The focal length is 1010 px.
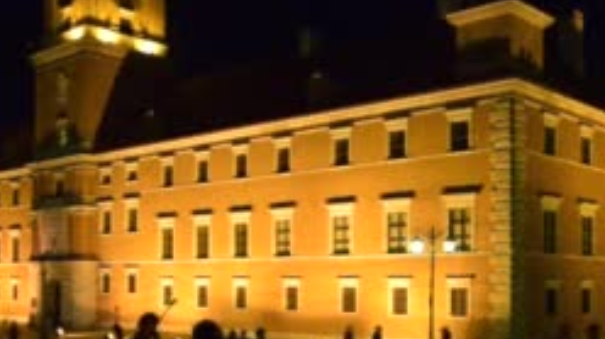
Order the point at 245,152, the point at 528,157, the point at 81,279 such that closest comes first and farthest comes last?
the point at 528,157, the point at 245,152, the point at 81,279

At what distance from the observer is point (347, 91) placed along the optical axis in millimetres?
44352

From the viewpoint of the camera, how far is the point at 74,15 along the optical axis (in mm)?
61456

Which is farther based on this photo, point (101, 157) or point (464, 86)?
point (101, 157)

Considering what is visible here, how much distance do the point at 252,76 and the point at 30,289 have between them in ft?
68.6

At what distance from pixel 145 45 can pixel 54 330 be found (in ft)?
60.9

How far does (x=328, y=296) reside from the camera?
4262 cm

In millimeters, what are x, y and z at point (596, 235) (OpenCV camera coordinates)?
(12204, 2735, 41112)

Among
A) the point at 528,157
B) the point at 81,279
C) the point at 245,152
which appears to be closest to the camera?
the point at 528,157

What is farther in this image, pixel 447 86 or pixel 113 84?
pixel 113 84

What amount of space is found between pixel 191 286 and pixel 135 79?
1632cm

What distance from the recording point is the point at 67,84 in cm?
6048

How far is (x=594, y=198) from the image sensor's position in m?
41.1

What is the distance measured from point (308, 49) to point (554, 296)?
19.7 metres

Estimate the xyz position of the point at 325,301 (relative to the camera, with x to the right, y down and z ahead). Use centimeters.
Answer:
(100, 557, 4275)

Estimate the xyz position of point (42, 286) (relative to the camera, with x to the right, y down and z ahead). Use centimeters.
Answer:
(-1473, 668, 5897)

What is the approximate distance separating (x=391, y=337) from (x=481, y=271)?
5090 mm

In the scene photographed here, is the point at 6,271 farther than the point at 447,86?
Yes

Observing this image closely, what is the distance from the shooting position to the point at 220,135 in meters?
49.0

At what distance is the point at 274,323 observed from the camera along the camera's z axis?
45.3 m

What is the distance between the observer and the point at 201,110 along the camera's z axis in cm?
5413

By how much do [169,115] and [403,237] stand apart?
20923mm

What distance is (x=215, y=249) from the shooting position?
161 ft
